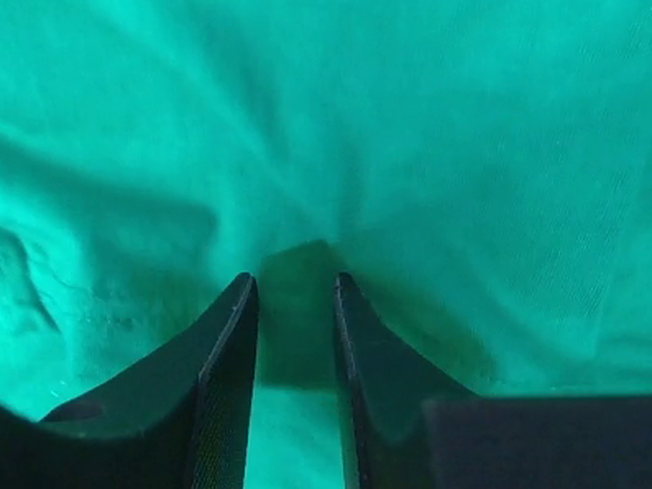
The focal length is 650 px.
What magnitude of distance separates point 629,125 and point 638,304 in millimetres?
42

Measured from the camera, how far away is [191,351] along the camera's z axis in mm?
99

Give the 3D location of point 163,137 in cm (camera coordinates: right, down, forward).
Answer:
(-3.9, -2.6, 15.3)

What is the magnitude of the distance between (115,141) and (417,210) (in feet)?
0.246

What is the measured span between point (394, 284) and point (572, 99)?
0.058m

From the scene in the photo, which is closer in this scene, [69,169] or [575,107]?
[575,107]

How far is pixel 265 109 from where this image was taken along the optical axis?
5.77 inches

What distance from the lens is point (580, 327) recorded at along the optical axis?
0.154 meters

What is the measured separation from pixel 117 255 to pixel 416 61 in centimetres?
8.8

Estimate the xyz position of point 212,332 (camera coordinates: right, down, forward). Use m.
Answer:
(-0.019, 0.015, 0.108)

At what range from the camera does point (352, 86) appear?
142 millimetres

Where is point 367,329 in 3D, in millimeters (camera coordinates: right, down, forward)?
(7, 14, 110)

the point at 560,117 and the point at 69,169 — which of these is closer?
the point at 560,117

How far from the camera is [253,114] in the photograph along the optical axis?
14.8cm

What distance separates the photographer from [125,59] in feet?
0.485

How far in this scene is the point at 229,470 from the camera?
0.364 ft

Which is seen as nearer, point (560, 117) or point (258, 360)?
point (560, 117)

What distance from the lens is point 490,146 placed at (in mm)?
144

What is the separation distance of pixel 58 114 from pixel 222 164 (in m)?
0.043

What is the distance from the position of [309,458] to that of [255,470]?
16mm

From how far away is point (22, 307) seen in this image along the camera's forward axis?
0.175 meters
